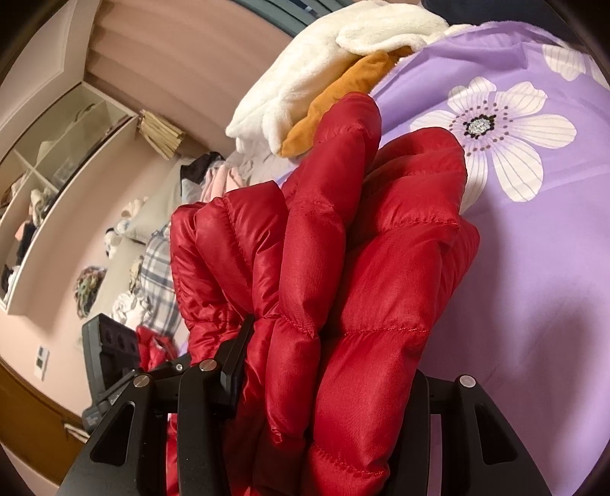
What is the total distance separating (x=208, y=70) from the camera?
89.7cm

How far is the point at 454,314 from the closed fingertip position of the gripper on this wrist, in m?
0.10

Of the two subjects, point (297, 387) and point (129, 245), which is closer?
point (297, 387)

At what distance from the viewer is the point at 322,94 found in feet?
1.22

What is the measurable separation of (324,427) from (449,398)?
0.05 meters

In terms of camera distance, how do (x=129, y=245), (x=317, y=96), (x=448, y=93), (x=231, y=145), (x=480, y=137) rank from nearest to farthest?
(x=480, y=137) < (x=448, y=93) < (x=317, y=96) < (x=129, y=245) < (x=231, y=145)

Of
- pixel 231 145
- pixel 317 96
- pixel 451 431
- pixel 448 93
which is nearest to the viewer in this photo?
pixel 451 431

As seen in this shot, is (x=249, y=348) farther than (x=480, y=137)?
No

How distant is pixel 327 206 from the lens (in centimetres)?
8.1

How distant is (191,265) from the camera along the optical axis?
123mm

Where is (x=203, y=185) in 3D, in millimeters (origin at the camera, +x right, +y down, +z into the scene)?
(-363, -267, 759)

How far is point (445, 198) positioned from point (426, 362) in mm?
108

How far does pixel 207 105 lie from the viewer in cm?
111.7

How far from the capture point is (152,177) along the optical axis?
1324mm

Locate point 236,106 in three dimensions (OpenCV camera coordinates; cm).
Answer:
(-40.5, -89.7, 113.1)

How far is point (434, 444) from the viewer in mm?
95

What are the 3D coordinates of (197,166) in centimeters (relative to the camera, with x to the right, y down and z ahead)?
(-68.2, -59.5, 130.6)

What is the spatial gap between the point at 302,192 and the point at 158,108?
5.632 feet

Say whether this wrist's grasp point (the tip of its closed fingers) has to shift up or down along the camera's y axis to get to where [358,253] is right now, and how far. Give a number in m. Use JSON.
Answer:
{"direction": "up", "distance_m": 0.039}

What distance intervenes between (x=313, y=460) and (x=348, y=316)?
0.194 feet

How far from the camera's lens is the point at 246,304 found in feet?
0.40

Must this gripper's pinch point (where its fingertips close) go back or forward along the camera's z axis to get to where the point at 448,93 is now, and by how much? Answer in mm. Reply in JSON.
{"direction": "forward", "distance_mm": 122}

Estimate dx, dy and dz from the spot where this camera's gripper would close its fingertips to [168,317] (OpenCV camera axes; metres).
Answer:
(-0.563, 0.191, 0.713)

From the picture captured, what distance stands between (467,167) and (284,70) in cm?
42.7

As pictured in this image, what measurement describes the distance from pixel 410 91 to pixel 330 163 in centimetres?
34.2

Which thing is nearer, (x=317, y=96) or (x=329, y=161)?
(x=329, y=161)

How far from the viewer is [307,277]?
0.08 meters
